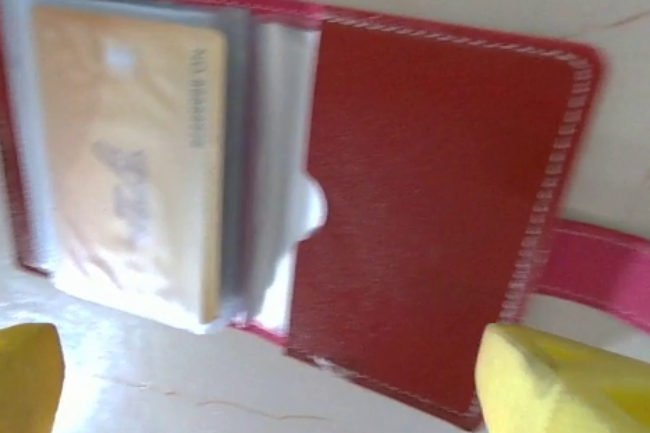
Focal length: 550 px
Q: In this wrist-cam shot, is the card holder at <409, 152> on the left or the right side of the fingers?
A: Right.
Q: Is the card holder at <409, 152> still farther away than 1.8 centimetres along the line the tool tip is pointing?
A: Yes.
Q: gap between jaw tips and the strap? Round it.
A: About 9 centimetres.
